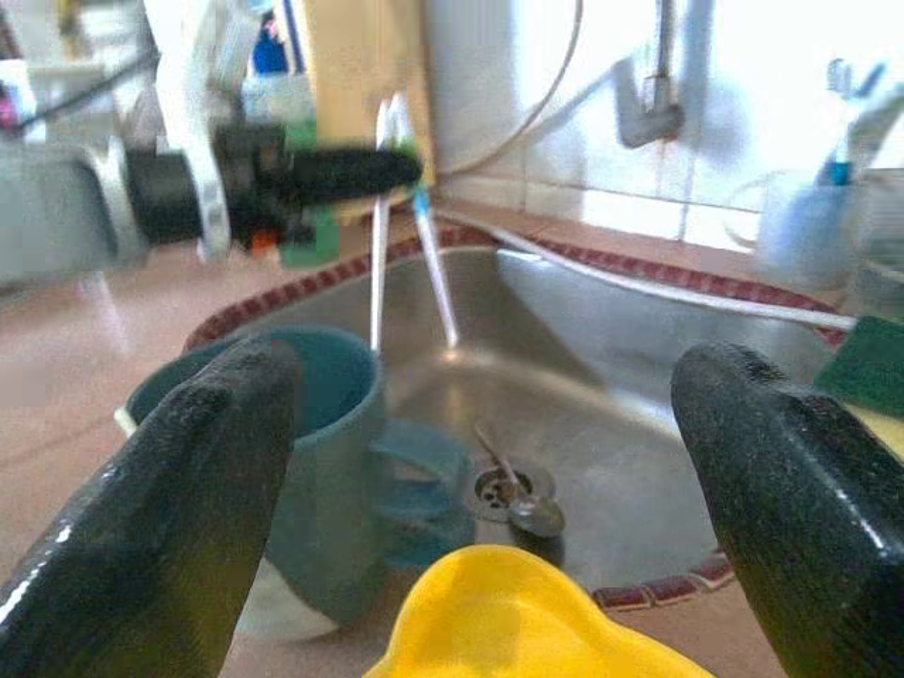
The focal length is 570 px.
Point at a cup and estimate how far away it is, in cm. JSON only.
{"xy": [369, 504], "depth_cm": 18.6}
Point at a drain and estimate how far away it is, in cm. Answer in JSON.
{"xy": [490, 495], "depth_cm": 48.4}
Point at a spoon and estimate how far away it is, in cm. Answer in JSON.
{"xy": [534, 514], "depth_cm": 44.8}
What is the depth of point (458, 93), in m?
0.656
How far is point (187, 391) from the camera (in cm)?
7.4
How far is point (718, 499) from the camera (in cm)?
8.4
